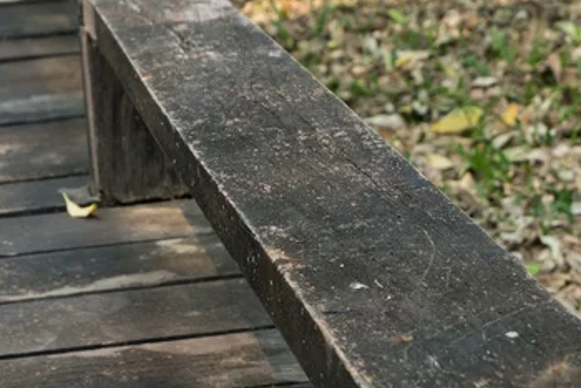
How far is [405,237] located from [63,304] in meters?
1.07

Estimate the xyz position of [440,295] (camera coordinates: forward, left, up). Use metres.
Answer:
(1.45, -0.16, -0.11)

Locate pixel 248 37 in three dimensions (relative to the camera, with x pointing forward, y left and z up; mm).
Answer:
(2426, 75, 277)

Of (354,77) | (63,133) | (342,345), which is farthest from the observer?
(354,77)

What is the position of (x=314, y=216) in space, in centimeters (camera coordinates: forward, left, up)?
(167, -3, -3)

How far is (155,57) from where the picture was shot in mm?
2340

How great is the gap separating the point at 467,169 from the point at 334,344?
2581mm

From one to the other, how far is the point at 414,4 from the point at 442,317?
13.4ft

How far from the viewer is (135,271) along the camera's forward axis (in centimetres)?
264

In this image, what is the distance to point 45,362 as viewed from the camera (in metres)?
2.31

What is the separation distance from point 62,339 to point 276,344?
37 cm

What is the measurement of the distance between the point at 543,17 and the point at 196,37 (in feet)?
9.45

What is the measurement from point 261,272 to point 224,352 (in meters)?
0.74

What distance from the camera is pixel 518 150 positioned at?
4.00 meters

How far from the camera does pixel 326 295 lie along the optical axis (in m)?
1.47

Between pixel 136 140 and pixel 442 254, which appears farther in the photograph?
pixel 136 140

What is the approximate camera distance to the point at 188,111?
2.08m

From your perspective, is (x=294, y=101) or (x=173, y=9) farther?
(x=173, y=9)

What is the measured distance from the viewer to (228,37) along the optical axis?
243cm

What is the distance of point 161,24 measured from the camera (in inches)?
99.4

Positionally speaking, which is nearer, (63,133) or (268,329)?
(268,329)

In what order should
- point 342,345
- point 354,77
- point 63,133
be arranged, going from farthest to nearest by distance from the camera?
point 354,77 > point 63,133 > point 342,345

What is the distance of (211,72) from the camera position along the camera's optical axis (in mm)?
2256
